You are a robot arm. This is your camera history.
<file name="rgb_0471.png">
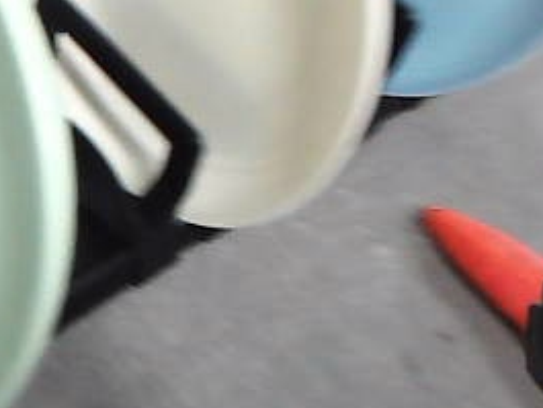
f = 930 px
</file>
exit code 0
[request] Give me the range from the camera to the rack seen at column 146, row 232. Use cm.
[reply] approximately 39.8 cm
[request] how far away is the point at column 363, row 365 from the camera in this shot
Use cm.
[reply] approximately 41.2 cm
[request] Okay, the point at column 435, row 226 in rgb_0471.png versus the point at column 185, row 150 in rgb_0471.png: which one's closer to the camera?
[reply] the point at column 185, row 150 in rgb_0471.png
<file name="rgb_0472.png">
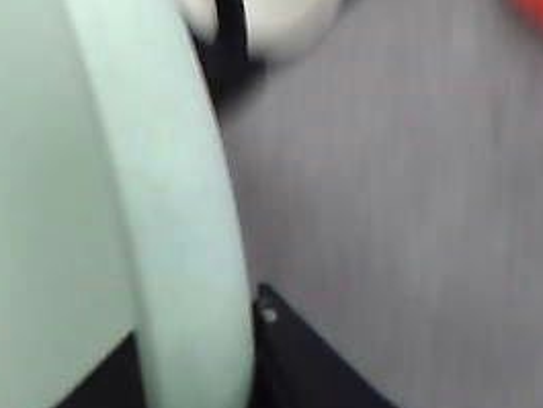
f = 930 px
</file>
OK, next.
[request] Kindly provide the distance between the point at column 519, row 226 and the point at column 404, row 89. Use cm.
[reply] approximately 8.4 cm
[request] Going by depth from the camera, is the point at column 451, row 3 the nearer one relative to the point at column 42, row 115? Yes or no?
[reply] no
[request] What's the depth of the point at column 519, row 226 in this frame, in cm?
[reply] approximately 40.4 cm
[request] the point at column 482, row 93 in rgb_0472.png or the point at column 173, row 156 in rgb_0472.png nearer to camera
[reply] the point at column 173, row 156 in rgb_0472.png
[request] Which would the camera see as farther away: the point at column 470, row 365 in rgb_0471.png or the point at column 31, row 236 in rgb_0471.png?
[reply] the point at column 470, row 365 in rgb_0471.png
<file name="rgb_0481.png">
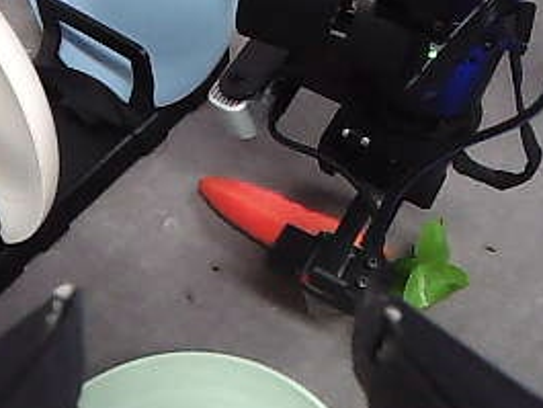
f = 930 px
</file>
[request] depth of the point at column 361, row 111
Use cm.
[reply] approximately 44.6 cm
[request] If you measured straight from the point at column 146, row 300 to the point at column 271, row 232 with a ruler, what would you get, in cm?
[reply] approximately 8.7 cm
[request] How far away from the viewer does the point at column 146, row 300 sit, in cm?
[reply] approximately 57.1 cm
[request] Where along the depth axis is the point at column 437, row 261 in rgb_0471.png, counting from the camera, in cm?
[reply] approximately 45.6 cm
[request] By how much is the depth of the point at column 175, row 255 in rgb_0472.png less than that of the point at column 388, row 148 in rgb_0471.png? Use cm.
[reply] 40.1 cm
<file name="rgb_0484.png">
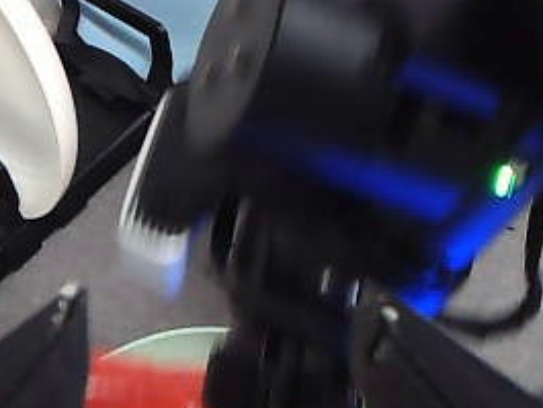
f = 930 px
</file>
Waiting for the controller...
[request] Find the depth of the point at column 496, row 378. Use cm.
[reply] approximately 10.4 cm
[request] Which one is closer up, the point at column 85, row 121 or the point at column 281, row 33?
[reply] the point at column 281, row 33
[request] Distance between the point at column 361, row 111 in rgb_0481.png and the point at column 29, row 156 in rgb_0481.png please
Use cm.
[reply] approximately 19.4 cm
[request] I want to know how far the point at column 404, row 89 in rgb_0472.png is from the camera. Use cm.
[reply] approximately 43.9 cm
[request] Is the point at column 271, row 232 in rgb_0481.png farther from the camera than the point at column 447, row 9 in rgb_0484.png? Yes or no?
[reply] yes
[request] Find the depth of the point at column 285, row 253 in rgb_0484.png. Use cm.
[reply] approximately 28.2 cm
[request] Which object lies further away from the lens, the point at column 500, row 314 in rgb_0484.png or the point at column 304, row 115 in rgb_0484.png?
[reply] the point at column 500, row 314 in rgb_0484.png
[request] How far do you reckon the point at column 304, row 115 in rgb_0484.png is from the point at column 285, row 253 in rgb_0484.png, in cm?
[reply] approximately 5.0 cm
